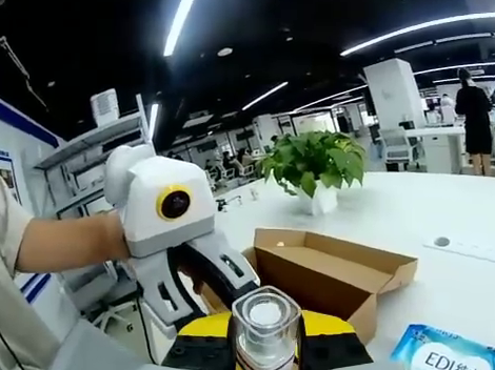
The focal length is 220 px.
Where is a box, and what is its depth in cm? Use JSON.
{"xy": [336, 278], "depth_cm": 28.8}
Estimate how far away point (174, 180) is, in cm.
13.8
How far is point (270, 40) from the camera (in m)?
2.647
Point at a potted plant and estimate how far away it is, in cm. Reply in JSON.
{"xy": [311, 163], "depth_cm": 66.8}
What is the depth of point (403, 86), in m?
3.800
